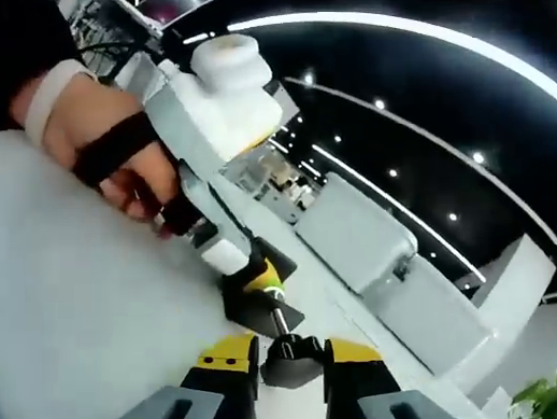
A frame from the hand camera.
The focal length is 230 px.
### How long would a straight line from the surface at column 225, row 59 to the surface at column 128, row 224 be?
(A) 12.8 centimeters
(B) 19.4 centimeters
A

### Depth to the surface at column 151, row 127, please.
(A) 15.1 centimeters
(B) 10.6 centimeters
B

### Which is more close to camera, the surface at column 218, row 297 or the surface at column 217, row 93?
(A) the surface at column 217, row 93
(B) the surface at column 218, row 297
A

